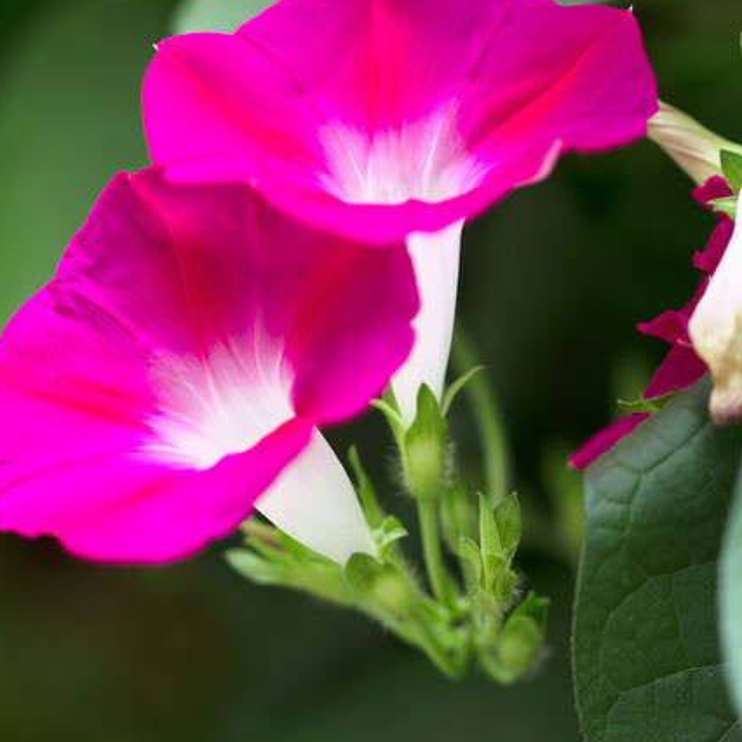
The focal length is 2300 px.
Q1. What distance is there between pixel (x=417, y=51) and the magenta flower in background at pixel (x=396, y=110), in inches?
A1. 0.3in.

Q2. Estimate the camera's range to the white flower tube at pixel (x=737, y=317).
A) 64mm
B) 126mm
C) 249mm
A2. C

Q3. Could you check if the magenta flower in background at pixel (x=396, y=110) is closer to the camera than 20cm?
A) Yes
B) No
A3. B

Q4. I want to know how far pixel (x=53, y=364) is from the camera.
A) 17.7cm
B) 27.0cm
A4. B

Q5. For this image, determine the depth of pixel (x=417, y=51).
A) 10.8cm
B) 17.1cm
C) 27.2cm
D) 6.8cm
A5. C

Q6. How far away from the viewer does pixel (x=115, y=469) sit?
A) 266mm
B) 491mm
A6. A

